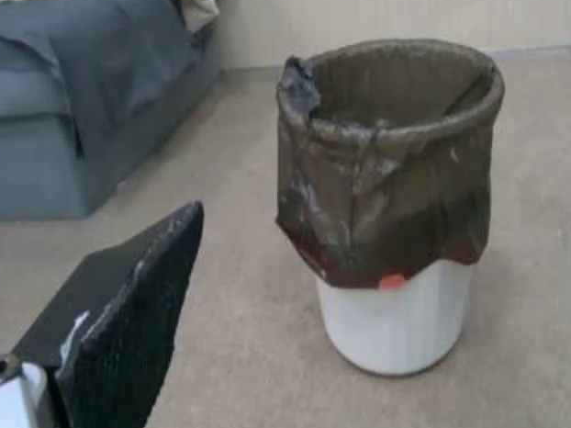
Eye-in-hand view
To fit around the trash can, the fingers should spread 9.2 inches.
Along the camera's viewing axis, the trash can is 17.6 inches out.
